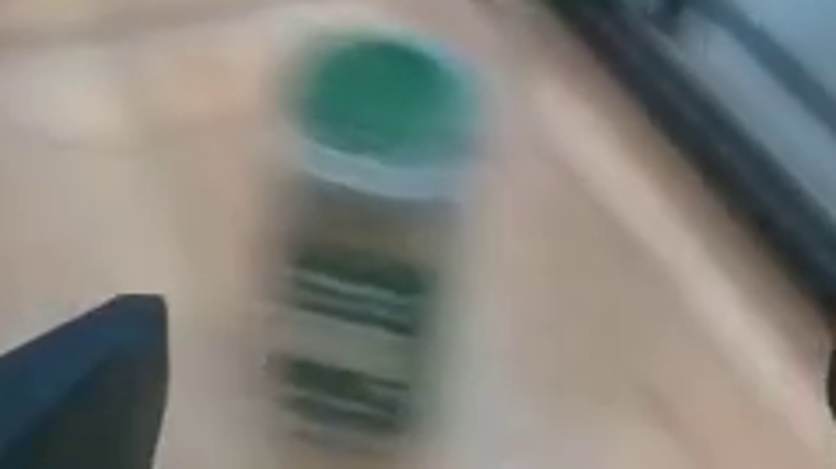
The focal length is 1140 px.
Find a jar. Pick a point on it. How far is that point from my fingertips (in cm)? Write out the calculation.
Where the fingertips would meet: pixel (524, 340), depth ≈ 10.9 cm
Jar: pixel (348, 243), depth ≈ 24.7 cm
Forward = object depth - fingertip depth = 24.7 - 10.9 = 13.8 cm
Right of the fingertips ≈ -2.5 cm
Down from the fingertips ≈ 0.2 cm
Total distance = sqrt(forward^2 + right^2 + down^2) = sqrt(13.8^2 + (-2.5)^2 + 0.2^2) = 14.0 cm
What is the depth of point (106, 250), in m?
0.352
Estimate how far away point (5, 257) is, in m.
0.346
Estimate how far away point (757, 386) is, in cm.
33.3
